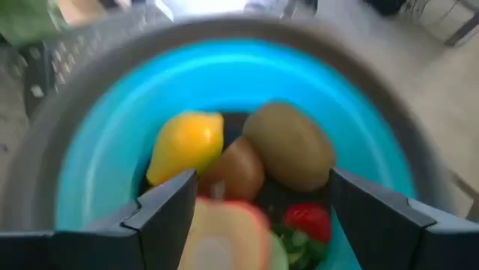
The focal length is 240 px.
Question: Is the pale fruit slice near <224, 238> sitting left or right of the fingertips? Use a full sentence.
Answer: The pale fruit slice near <224, 238> is positioned to the gripper's left.

